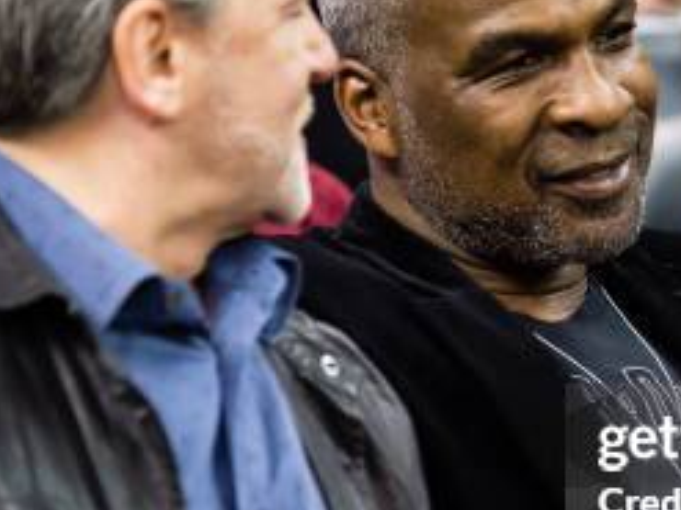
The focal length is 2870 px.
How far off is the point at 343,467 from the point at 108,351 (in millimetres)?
266

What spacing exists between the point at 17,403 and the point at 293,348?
33cm

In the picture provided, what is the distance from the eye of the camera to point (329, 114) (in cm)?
410

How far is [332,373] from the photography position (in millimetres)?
2295

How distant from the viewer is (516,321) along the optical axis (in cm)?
276

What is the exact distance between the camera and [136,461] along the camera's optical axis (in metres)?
2.04

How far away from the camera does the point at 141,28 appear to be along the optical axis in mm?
2104

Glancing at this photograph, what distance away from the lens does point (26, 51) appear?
2.08 meters

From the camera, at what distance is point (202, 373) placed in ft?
6.97

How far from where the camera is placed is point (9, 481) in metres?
1.99

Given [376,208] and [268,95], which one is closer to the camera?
[268,95]

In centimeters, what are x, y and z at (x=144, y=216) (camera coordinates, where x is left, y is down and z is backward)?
(15, -3, -214)

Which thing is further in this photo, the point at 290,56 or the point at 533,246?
the point at 533,246

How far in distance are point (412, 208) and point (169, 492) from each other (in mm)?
852

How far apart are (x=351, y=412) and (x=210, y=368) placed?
0.56ft

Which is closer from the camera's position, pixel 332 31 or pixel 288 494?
pixel 288 494

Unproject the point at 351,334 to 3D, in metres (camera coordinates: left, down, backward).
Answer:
(-0.01, 0.08, -2.71)

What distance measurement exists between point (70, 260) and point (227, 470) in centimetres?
20

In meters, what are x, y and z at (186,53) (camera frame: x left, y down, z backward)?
(0.11, -0.15, -2.13)

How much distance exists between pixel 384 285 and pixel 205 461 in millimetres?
678

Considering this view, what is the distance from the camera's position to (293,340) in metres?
2.31
